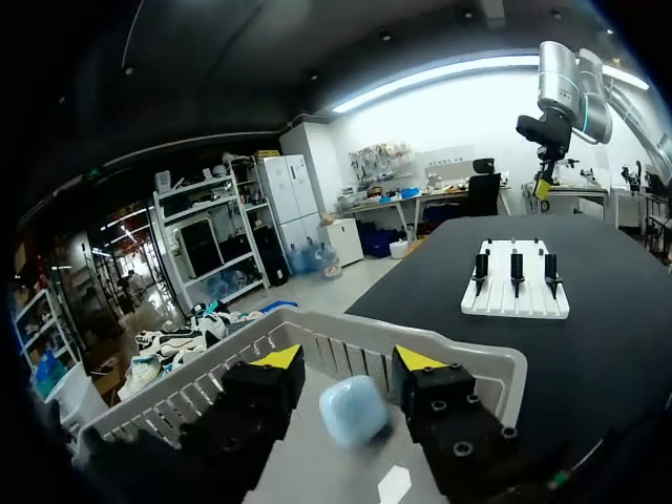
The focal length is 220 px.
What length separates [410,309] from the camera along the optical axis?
31.6cm

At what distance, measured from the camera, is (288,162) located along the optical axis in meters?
3.226

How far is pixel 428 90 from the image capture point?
8.047ft

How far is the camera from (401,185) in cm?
336.0

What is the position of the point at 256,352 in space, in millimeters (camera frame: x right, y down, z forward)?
(-104, 96, 213)

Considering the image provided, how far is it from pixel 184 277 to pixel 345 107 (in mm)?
3495

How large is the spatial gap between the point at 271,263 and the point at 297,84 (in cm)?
310.9

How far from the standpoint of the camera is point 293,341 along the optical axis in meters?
0.245

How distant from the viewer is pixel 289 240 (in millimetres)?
3272

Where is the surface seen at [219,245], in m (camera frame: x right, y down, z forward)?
(-1.765, -0.257, 2.599)

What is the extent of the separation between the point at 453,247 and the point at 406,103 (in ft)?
11.175

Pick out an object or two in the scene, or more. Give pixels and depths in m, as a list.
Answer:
- earbud case [353,411]: 0.126 m
- basket [420,347]: 0.135 m

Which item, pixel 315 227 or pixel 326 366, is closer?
pixel 326 366

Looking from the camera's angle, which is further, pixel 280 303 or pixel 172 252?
pixel 172 252

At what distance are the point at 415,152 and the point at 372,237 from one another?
4.967 feet

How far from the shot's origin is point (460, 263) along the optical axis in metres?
0.417

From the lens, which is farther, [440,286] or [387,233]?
[387,233]

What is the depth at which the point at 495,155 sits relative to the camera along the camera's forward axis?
7.537 ft
